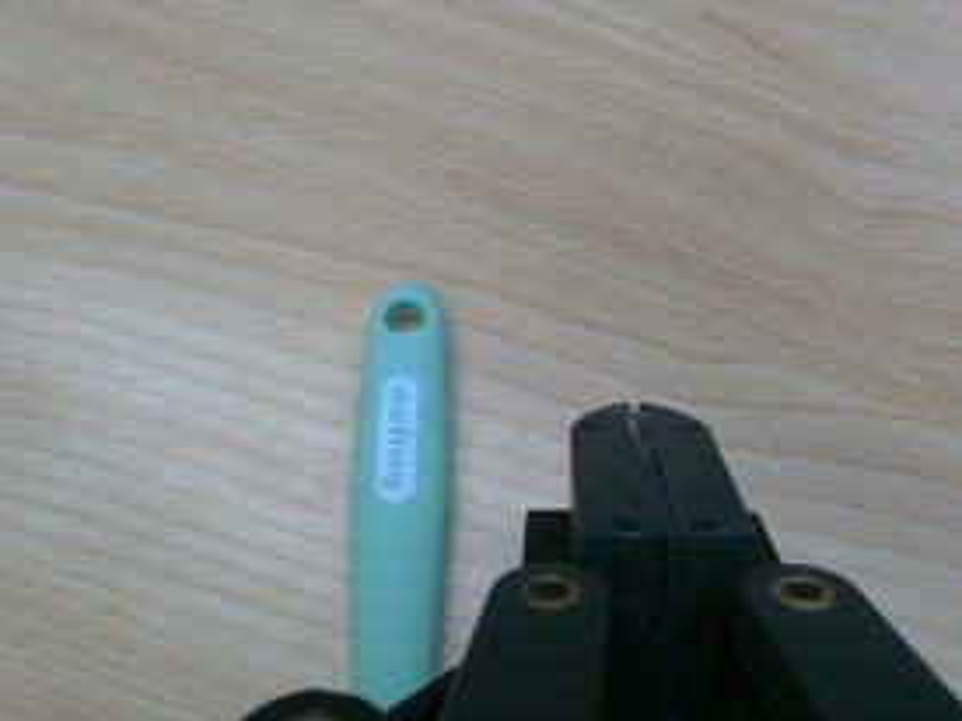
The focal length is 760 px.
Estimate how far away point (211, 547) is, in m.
0.138
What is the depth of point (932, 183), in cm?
17.9
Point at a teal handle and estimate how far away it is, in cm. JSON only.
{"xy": [404, 435], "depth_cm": 14.0}
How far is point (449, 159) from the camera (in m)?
0.174
